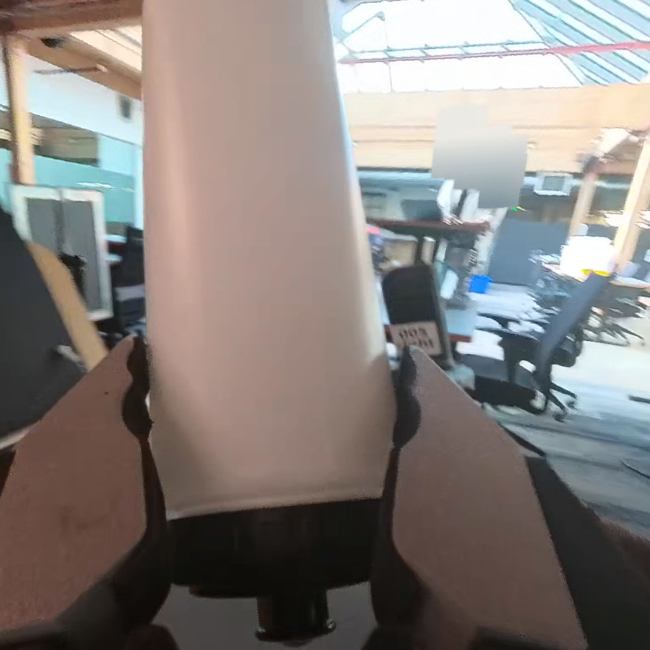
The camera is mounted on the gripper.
- the spot at pixel (323, 250) z distance from camera: 124mm.
- the spot at pixel (165, 45) z distance from camera: 144mm.
- the spot at pixel (107, 393) z distance from camera: 99mm.
